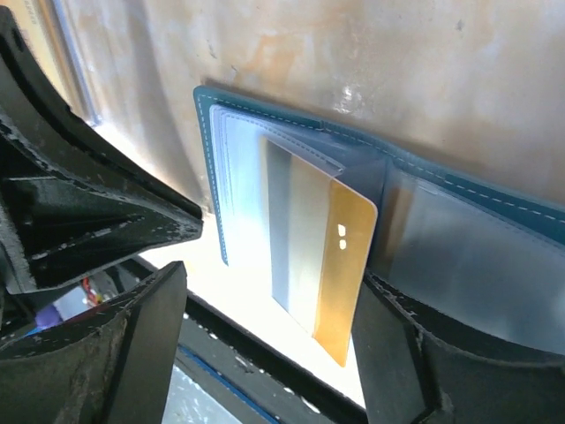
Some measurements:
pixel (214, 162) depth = 16cm
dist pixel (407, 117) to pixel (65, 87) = 21cm
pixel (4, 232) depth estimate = 13cm
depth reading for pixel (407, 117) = 11cm
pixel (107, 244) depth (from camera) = 17cm
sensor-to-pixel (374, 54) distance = 11cm
